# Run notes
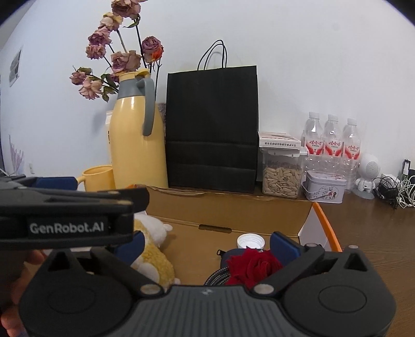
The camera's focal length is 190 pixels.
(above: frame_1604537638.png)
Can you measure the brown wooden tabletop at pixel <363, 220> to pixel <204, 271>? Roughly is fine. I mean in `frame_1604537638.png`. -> approximately 37 centimeters
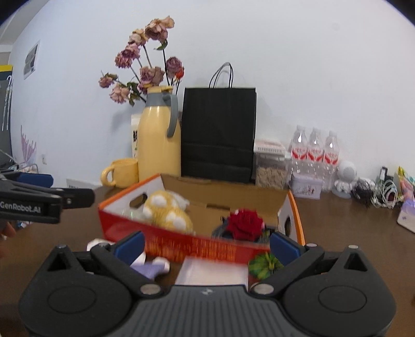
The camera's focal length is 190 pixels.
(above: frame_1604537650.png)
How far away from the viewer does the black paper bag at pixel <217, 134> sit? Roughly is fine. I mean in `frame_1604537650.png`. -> approximately 62 centimeters
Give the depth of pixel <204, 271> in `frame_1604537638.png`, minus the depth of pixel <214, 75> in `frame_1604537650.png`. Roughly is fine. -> -35 centimeters
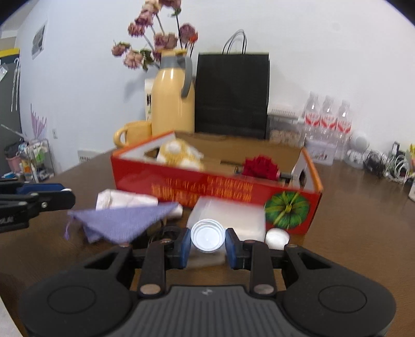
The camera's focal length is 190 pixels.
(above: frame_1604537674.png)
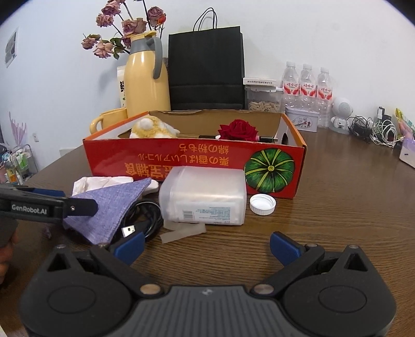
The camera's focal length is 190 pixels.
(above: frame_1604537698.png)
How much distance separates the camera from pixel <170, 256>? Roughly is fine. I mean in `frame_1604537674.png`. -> approximately 9 centimeters
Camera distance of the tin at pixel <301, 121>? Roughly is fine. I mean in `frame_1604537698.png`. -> approximately 51 centimeters
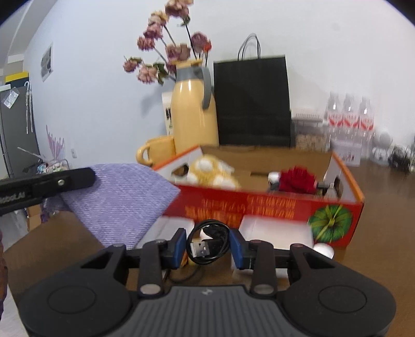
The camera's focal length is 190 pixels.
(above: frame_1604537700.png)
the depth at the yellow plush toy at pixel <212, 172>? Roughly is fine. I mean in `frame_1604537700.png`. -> approximately 30 centimeters
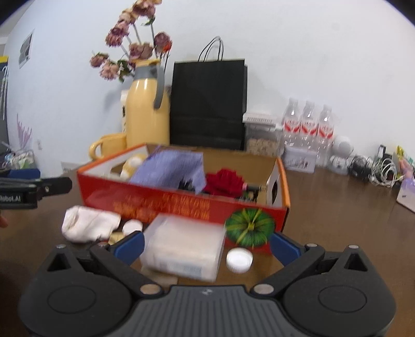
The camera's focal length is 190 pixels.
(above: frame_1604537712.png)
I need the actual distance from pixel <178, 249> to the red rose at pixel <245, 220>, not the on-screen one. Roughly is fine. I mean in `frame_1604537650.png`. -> approximately 11 centimeters
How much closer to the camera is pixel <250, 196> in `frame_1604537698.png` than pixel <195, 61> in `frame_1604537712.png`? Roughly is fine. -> 31 centimeters
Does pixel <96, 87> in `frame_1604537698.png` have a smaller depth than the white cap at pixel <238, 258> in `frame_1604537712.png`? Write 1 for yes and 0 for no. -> 0
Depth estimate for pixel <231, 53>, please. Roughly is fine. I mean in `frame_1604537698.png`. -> approximately 48 centimeters
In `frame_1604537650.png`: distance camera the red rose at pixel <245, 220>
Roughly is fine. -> approximately 29 centimeters
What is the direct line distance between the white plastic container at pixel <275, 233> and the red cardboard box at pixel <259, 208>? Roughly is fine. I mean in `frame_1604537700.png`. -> approximately 4 centimeters
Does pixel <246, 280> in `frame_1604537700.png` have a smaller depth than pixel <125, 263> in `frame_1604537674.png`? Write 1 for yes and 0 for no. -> 0
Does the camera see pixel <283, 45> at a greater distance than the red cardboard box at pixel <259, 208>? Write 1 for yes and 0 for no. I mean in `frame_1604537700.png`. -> 1
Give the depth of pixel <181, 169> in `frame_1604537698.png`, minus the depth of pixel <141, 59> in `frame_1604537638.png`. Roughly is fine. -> -20 centimeters
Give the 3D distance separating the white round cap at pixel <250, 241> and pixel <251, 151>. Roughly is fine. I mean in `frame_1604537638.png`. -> approximately 26 centimeters
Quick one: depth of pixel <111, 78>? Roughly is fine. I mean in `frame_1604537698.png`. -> approximately 72 centimeters
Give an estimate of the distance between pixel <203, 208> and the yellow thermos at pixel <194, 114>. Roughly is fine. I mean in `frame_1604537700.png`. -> approximately 34 centimeters
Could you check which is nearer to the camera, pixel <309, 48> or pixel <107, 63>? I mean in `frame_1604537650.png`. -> pixel <309, 48>
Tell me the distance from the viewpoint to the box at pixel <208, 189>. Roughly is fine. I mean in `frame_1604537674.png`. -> approximately 25 centimeters
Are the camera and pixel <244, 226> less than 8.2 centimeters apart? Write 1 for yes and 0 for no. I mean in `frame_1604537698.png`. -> 0
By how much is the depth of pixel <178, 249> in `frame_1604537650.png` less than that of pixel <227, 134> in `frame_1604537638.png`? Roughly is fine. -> 21 centimeters
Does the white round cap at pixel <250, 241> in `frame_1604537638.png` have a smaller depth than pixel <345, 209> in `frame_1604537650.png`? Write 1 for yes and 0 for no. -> 1
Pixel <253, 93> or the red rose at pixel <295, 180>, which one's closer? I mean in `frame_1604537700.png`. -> the red rose at pixel <295, 180>
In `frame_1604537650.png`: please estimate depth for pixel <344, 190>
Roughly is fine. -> approximately 59 centimeters
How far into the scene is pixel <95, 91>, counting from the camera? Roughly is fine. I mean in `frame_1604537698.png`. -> approximately 77 centimeters
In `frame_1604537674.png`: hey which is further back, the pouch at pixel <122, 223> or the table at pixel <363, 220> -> the table
